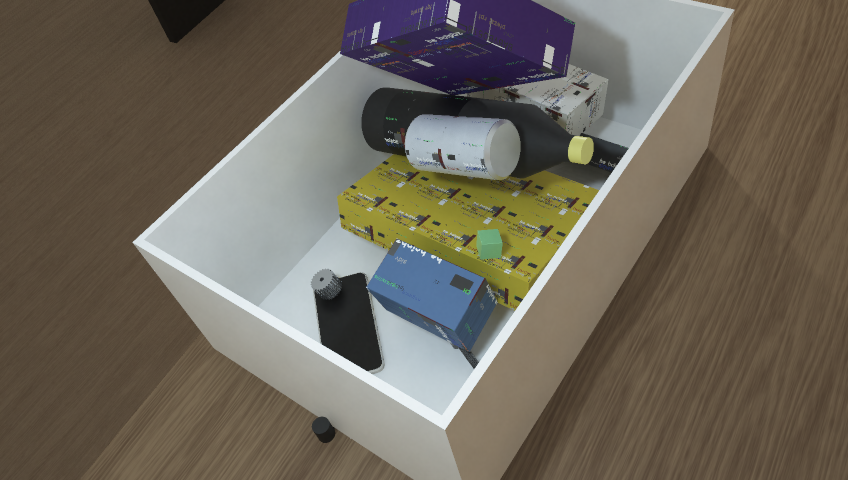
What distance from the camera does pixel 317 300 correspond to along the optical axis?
920mm

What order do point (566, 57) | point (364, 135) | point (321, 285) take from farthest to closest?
point (364, 135) > point (321, 285) > point (566, 57)

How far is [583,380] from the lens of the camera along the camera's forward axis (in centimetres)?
80.2

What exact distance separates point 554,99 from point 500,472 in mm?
472

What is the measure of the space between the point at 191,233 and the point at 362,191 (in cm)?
22.4

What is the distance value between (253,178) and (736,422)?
600mm

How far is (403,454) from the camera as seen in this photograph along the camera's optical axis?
706 millimetres

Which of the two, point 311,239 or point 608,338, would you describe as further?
point 311,239

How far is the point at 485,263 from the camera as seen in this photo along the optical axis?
0.805 m

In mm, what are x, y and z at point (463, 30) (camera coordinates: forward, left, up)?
(672, -37, 198)

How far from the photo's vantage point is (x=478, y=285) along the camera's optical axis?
765 mm

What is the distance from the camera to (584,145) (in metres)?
0.787

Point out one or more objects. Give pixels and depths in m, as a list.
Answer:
- cap (323, 429): 0.789 m
- cube (489, 244): 0.794 m

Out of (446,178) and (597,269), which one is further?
(446,178)

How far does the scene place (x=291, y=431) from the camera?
0.822 m

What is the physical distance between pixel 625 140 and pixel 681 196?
12.6cm

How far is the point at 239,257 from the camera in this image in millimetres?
876

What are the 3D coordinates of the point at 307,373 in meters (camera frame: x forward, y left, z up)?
(0.700, 0.115, -0.131)
